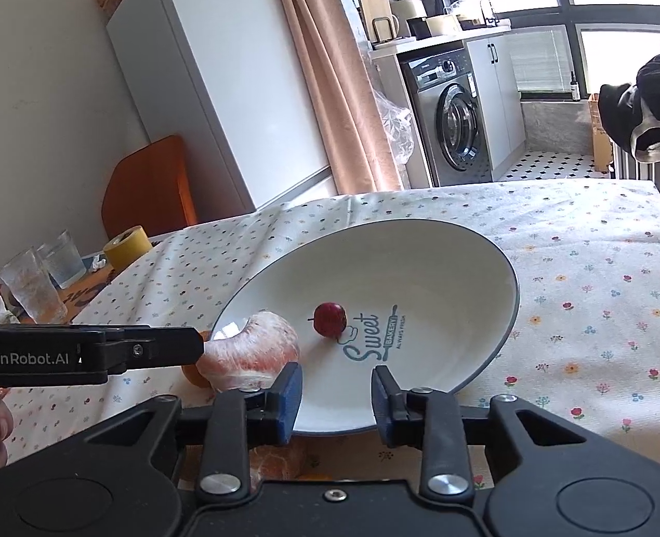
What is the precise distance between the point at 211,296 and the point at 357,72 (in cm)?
105.6

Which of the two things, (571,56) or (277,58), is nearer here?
(277,58)

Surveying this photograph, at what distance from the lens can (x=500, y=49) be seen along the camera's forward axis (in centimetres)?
200.3

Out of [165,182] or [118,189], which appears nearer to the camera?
[165,182]

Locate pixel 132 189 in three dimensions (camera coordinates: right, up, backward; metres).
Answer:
(-0.681, 0.277, -1.198)

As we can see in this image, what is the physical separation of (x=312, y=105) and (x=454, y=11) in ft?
5.928

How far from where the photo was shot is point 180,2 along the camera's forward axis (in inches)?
31.65

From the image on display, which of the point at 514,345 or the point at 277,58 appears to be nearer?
the point at 514,345

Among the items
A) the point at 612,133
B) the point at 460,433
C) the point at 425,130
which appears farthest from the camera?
the point at 425,130

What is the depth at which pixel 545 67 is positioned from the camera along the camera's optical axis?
82.66 inches

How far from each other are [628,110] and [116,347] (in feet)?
3.766

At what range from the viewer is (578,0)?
160.5 cm

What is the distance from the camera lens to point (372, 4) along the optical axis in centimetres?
138.3

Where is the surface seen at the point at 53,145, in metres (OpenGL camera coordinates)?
(-0.978, 0.441, -1.063)

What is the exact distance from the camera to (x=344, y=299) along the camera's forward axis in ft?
0.998

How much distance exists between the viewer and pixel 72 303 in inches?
22.16

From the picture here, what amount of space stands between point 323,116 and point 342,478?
1.166 meters

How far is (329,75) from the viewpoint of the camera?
3.698ft

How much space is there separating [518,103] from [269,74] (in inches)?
77.42

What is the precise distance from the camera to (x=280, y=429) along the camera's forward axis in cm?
9.1

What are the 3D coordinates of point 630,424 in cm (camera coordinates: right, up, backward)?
(14.8, -7.6, -13.6)

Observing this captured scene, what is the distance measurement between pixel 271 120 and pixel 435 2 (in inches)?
79.97

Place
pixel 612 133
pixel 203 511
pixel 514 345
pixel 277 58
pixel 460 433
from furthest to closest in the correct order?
1. pixel 277 58
2. pixel 612 133
3. pixel 514 345
4. pixel 460 433
5. pixel 203 511
